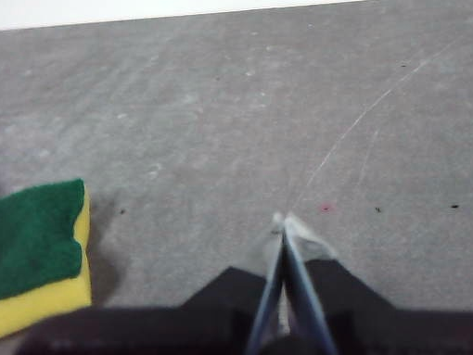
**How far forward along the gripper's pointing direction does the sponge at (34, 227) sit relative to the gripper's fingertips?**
Approx. 119 mm

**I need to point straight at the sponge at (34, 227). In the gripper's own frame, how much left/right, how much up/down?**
161 mm to the left, 74 mm down

